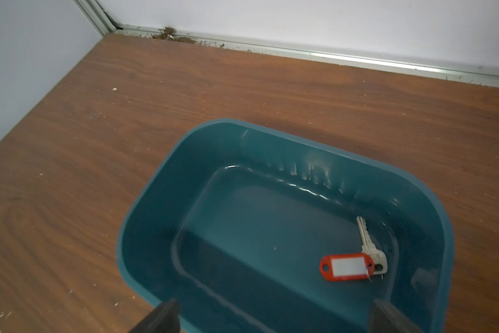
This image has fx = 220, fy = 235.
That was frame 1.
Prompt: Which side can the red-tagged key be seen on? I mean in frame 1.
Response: right

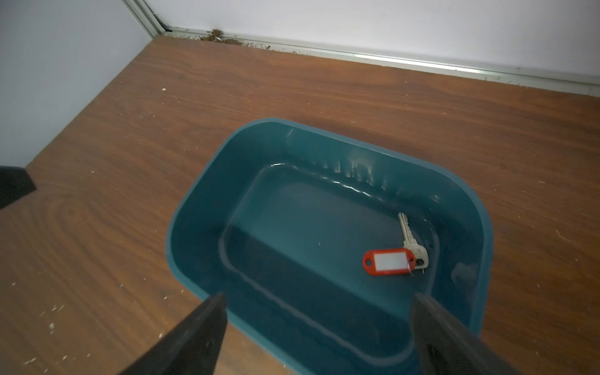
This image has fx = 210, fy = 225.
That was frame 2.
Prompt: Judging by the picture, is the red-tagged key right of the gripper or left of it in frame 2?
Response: right

